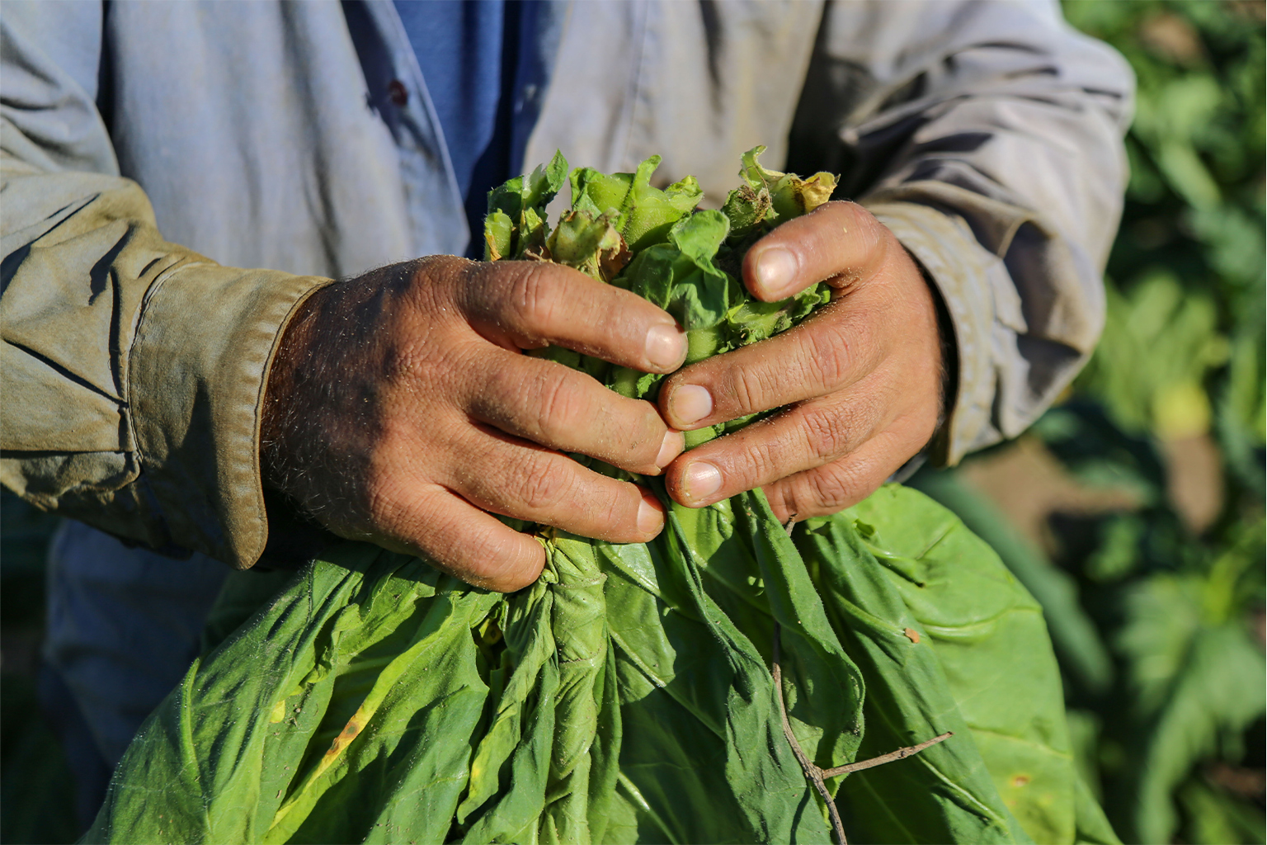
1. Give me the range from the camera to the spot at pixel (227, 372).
43.5 centimetres
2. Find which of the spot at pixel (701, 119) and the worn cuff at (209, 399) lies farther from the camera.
the spot at pixel (701, 119)
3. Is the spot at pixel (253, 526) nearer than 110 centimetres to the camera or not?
yes
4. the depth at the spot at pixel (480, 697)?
44.0 centimetres
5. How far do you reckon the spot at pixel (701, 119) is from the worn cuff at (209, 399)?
29.9 centimetres
